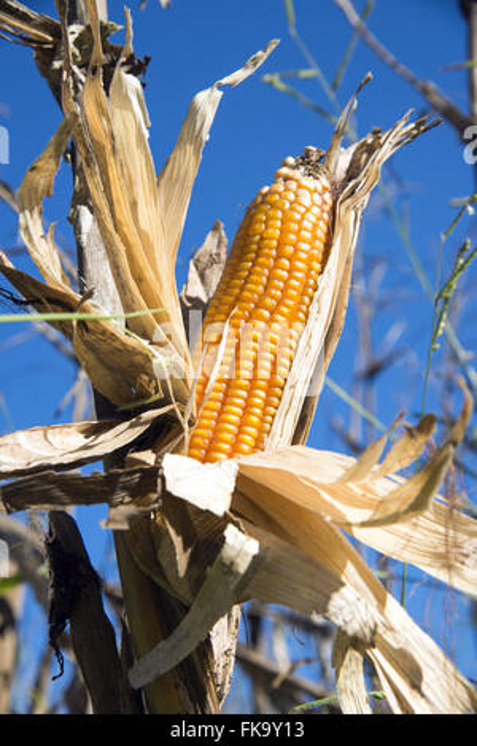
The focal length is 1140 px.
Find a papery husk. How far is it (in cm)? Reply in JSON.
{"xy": [336, 271], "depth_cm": 57.6}
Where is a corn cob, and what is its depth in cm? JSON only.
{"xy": [261, 310], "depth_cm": 55.0}
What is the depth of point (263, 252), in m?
0.561
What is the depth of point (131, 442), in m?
0.515
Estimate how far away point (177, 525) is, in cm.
46.9
